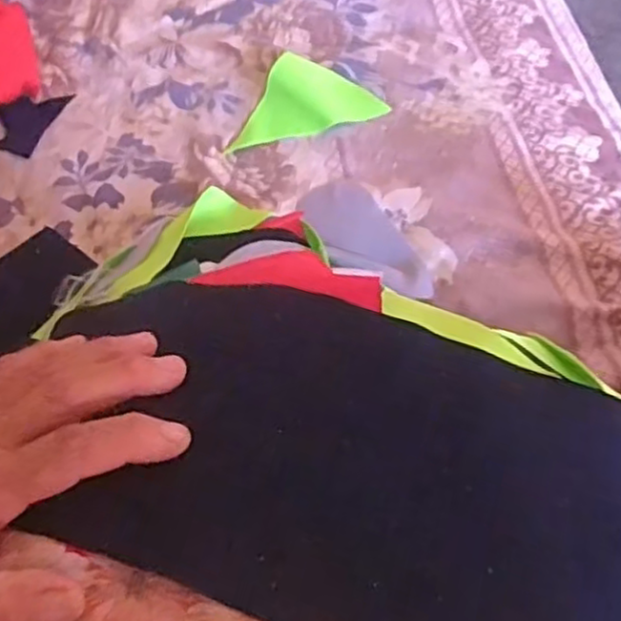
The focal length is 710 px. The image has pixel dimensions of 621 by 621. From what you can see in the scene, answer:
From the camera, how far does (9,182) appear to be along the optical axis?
740mm

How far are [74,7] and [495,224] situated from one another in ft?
1.994

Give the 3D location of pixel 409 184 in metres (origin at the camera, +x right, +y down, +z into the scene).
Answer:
(0.105, -0.137, 0.758)

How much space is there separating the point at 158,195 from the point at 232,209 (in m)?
0.084

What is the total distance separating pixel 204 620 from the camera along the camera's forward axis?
0.242m

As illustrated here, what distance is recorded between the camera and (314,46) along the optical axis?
0.868m

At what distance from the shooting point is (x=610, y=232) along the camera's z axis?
2.422ft

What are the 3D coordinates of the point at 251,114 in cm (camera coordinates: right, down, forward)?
(-6.9, -23.0, 80.3)

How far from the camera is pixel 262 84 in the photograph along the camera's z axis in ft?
2.715

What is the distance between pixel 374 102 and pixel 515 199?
0.199m

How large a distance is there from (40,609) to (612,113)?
2.609ft

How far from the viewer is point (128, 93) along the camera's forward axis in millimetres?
815

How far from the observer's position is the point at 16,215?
726mm

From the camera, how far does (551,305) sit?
697mm

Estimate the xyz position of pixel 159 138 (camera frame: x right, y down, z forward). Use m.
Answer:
(-0.172, -0.198, 0.782)

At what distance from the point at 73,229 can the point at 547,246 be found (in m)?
0.480

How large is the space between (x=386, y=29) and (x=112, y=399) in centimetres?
74.5

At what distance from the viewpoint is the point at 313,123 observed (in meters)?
0.807
